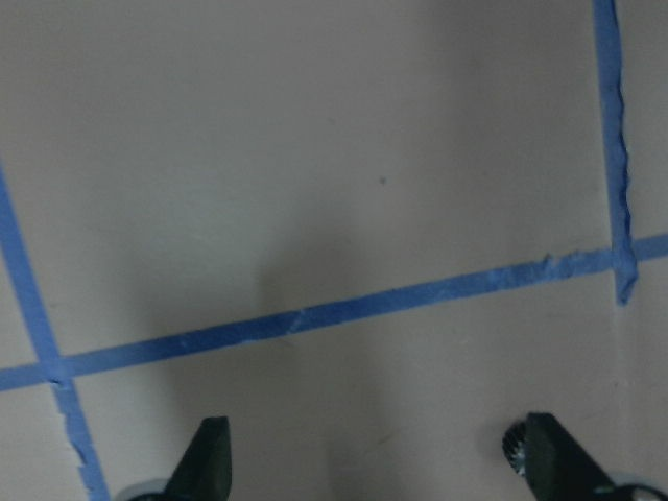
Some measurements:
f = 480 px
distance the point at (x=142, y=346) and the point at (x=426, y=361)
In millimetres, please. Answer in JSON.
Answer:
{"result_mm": 121}
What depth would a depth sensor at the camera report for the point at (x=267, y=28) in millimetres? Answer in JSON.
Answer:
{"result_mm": 182}
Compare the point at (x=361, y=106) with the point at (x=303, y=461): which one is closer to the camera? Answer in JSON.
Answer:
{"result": "point at (x=361, y=106)"}
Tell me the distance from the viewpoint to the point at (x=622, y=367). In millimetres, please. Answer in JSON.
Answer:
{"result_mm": 211}
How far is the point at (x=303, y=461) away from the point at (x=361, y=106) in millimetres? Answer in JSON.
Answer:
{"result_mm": 155}
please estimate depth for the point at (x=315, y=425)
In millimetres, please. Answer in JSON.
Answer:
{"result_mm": 213}
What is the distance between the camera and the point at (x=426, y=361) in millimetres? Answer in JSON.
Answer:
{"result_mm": 208}
